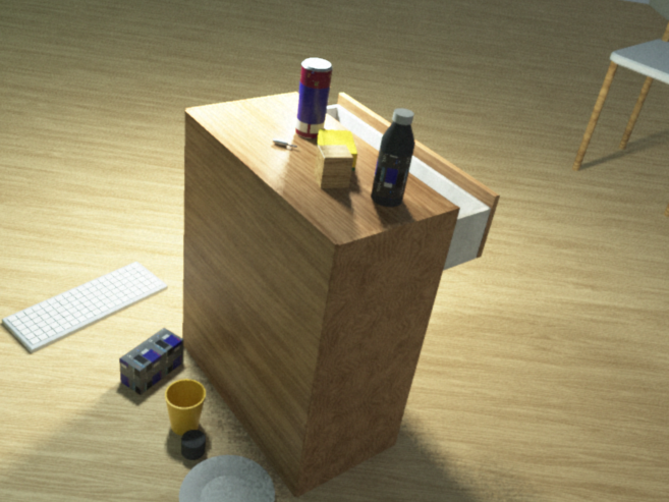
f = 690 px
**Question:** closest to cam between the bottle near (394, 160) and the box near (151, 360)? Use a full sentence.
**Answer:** Depth-wise, of the bottle near (394, 160) and the box near (151, 360), the nearer is the bottle.

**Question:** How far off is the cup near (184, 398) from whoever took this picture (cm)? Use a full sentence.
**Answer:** The distance between the lens and the cup near (184, 398) is 141 cm.

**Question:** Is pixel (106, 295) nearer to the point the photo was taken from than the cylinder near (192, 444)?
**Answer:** No.

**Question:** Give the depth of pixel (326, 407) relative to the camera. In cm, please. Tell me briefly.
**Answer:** The camera's distance to pixel (326, 407) comes out to 120 cm.

